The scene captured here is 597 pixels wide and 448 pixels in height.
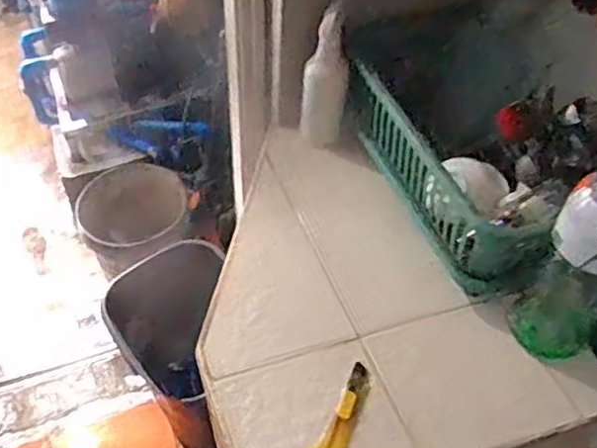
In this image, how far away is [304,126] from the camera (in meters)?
1.053

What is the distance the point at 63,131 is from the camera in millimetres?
1882

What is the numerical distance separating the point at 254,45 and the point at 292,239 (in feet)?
1.067

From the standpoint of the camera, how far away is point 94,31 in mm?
1788

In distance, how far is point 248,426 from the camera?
0.776 metres

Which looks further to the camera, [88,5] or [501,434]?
[88,5]

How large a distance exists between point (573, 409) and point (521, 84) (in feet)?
1.421

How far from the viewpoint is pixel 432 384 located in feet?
2.755

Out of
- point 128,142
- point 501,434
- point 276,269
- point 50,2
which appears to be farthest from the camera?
point 128,142

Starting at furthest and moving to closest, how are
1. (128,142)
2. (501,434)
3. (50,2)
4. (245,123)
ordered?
(128,142) > (50,2) > (245,123) > (501,434)

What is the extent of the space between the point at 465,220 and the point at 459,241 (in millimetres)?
51

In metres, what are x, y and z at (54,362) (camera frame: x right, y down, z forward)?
(-0.676, 0.386, 1.742)

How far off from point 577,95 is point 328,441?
21.20 inches

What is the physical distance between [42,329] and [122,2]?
0.967m

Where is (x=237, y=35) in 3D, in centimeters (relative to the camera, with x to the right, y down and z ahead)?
(-10.0, -30.7, 104.9)

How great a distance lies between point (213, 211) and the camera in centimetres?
186.0

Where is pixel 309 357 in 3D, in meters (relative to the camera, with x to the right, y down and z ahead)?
(0.012, 0.169, 0.843)

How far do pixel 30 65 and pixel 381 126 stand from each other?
4.242 ft

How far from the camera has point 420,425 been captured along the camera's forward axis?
81.0 cm

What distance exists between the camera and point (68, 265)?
1.943 m

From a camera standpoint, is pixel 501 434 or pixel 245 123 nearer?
pixel 501 434

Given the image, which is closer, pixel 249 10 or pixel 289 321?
pixel 289 321

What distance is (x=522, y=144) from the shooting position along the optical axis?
85.4 centimetres
